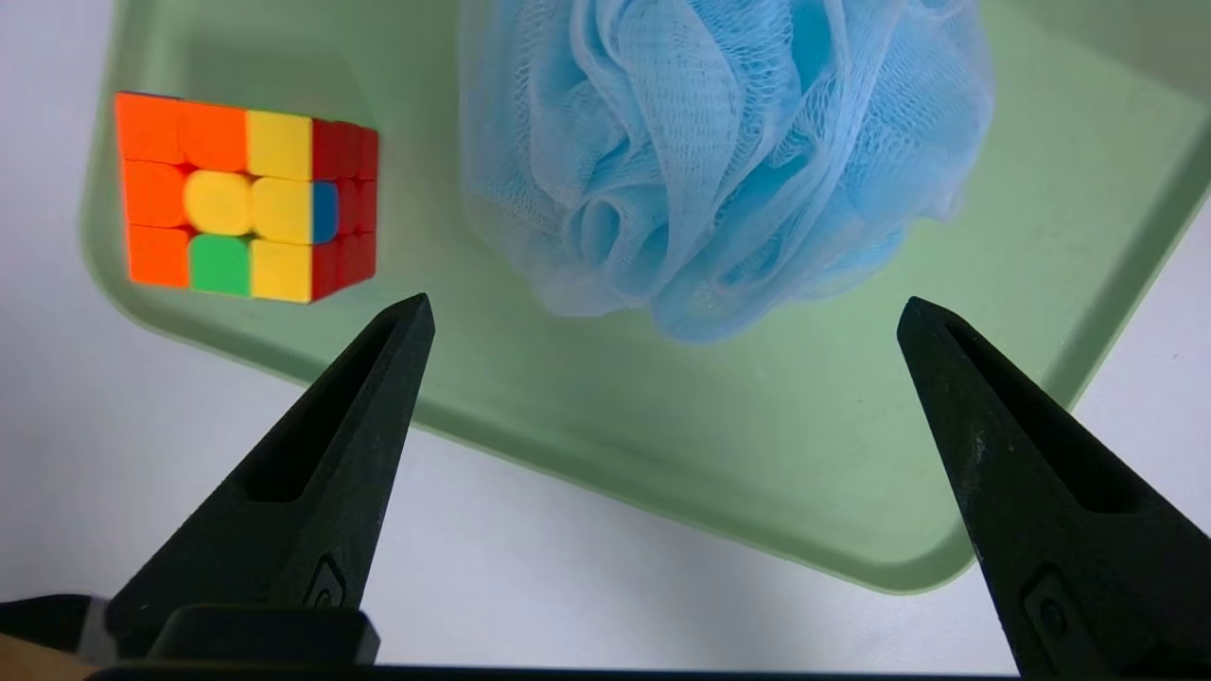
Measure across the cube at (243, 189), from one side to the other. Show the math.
True size ≈ 5.4 cm
Opposite edges: (230, 294), (254, 110)
Apparent size = √((254 − 230)² + (294 − 110)²) = 186 px
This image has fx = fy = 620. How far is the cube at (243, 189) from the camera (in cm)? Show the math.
Depth = focal length × true size ÷ apparent size = 620 × 5.4 ÷ 186 = 18.0 cm
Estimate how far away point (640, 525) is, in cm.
26.9
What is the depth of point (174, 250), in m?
0.182
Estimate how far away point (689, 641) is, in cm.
28.4
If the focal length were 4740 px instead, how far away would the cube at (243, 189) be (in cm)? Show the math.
Depth = focal length × true size ÷ apparent size = 4740 × 5.4 ÷ 186 = 137.6 cm
